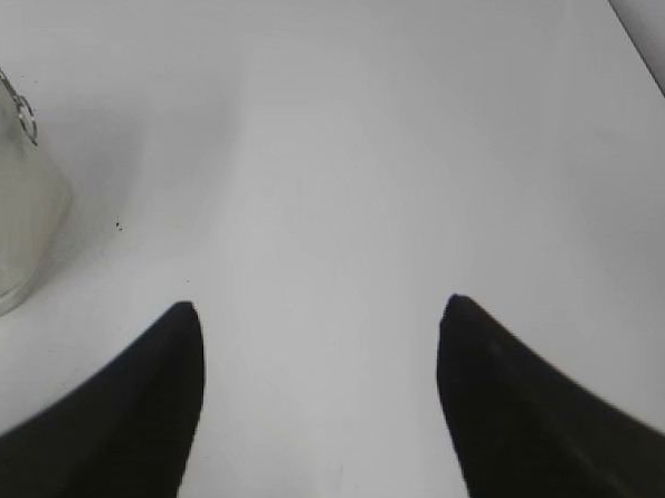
- The bag at (1, 206) and the spot at pixel (503, 114): which of them is farther from the lens?
A) the bag at (1, 206) B) the spot at pixel (503, 114)
- B)
- Need depth of the spot at pixel (192, 342) from the camera.
A) 4.4 inches B) 9.4 inches
- A)
- Looking at this photo, is the spot at pixel (606, 223) or the spot at pixel (496, 328) farther from where the picture was taken?
A) the spot at pixel (496, 328) B) the spot at pixel (606, 223)
- B)
- what is distance of the spot at pixel (596, 460) to the camera
A) 0.5 inches B) 2.6 inches C) 1.5 inches D) 0.8 inches
- B)
